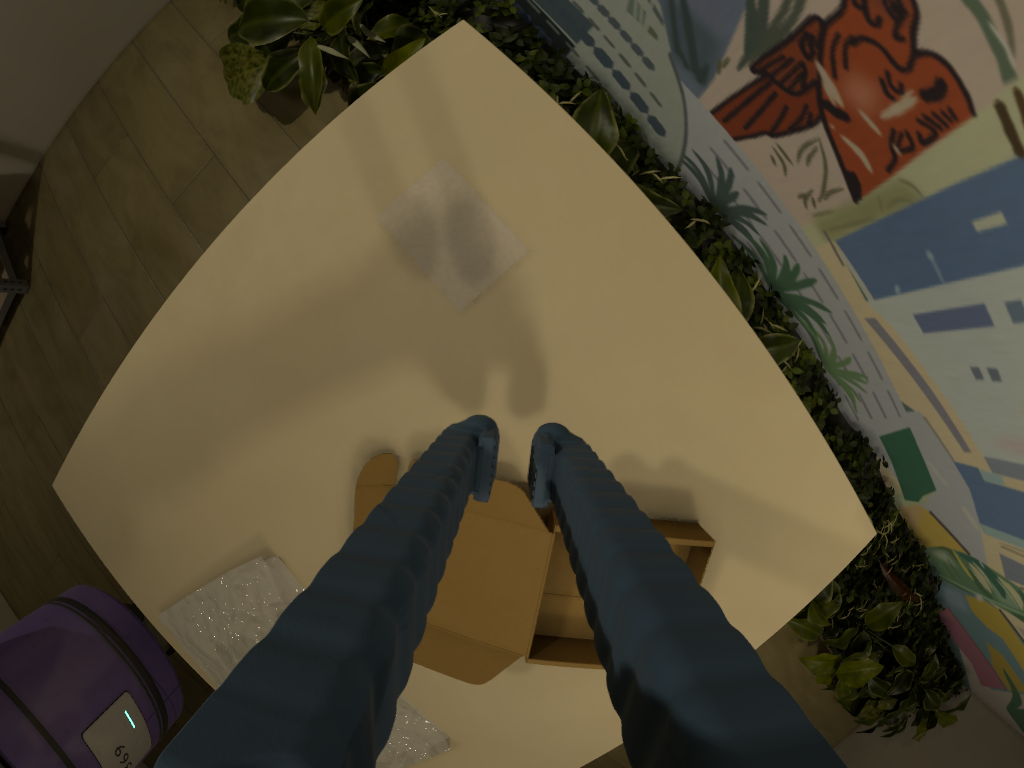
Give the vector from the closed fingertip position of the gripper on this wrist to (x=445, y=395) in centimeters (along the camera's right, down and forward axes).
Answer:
(-6.6, -3.5, 17.7)

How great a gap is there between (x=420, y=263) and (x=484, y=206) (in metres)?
0.08

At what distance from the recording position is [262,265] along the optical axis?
0.46 meters

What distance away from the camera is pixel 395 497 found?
15.6 cm

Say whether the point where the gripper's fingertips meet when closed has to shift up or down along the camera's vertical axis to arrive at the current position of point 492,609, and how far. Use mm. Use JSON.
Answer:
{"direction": "down", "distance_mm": 181}

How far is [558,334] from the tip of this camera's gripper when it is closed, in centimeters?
20.0

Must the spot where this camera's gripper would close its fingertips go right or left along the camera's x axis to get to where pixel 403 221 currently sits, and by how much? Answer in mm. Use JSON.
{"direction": "left", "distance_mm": 108}

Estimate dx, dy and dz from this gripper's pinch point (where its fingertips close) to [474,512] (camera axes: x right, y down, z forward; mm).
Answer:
(-37, 77, 159)

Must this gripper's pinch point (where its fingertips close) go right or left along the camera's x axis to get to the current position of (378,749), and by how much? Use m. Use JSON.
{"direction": "left", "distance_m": 0.027}

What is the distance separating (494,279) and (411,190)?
0.407 feet

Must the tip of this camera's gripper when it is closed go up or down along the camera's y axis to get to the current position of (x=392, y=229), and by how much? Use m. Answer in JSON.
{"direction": "up", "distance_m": 0.199}

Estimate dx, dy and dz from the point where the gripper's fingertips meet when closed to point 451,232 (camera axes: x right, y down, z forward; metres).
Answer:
(-0.060, -0.194, 0.160)

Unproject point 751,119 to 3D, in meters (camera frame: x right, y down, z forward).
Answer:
(0.363, -0.401, 0.608)

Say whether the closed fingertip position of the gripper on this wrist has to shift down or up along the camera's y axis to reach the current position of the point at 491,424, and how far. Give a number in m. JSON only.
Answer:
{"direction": "up", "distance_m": 0.022}

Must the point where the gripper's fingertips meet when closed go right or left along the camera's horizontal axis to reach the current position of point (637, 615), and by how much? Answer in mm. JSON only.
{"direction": "right", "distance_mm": 27}

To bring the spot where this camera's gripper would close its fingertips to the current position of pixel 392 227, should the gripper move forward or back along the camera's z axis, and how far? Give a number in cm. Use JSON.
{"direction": "forward", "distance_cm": 15.9}

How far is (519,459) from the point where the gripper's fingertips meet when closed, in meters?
0.18

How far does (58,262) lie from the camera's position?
118.9 centimetres

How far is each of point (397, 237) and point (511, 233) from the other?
11.2 cm

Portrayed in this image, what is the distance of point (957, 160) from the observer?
333mm
